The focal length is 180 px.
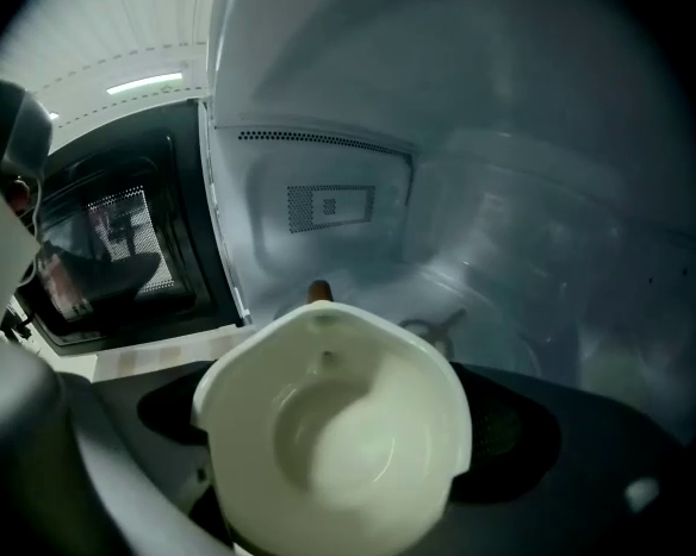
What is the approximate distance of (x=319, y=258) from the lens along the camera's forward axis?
0.238 m

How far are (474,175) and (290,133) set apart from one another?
21.7 centimetres

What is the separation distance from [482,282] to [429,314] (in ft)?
0.340

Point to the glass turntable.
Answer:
[501,328]

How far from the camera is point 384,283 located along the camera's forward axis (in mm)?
234

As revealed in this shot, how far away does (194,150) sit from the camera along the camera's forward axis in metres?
0.094

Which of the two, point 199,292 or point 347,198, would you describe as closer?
point 199,292

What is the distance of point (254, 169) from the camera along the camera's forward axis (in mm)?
127

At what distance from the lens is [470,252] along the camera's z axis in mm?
228

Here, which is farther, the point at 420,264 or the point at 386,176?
the point at 420,264

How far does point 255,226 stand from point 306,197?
0.231 ft

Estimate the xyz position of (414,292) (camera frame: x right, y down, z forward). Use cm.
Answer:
(8.5, 1.8, 22.6)

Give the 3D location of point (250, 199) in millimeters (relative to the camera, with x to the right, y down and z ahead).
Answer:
(-86, -71, 140)

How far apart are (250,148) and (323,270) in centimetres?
15.8

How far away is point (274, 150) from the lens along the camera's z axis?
0.128m

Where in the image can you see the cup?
[315,411]

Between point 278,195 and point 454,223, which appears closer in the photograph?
point 278,195

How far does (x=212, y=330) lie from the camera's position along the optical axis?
0.602ft

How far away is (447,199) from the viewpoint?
0.227m
